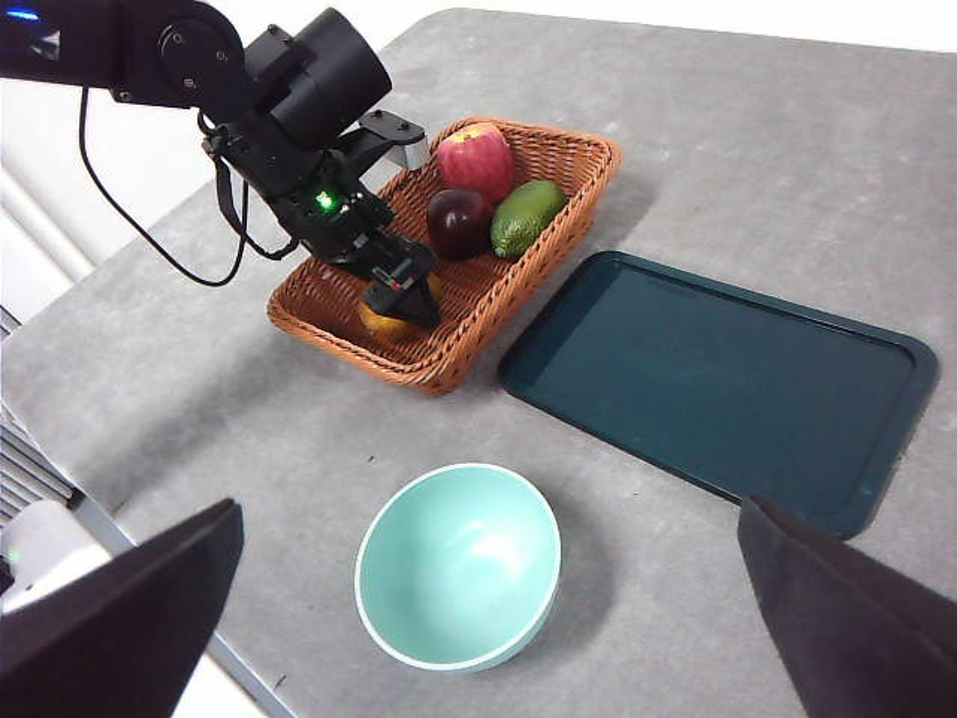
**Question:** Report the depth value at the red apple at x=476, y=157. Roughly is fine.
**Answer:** 0.60 meters.

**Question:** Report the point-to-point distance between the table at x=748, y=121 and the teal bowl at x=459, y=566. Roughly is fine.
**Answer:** 0.50 meters.

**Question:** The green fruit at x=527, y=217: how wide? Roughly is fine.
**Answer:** 0.04 meters.

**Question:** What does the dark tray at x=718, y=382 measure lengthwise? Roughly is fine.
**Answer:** 0.27 meters.

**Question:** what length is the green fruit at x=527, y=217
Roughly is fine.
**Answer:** 0.08 meters.

